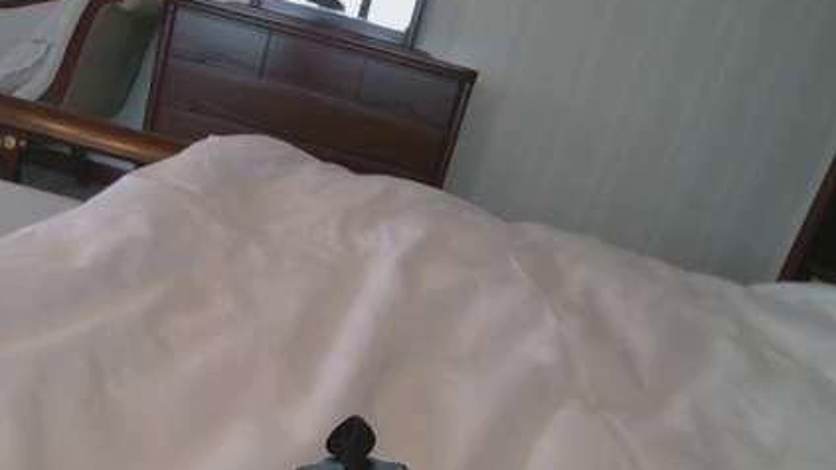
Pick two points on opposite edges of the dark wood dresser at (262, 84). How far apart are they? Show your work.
Real span ~ 114.0 cm
Edges: (156, 63), (458, 123)
Apparent span = sqrt((458 - 156)**2 + (123 - 63)**2) = 308 px
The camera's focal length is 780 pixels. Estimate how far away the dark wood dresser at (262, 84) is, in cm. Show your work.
Depth = focal length * real span / apparent span = 780 * 114.0 / 308 = 288.7 cm
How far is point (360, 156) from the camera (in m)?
2.916
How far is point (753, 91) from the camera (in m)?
3.170
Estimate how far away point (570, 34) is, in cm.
317.5
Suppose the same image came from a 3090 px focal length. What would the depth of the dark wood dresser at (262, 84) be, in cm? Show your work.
Depth = focal length * real span / apparent span = 3090 * 114.0 / 308 = 1143.7 cm
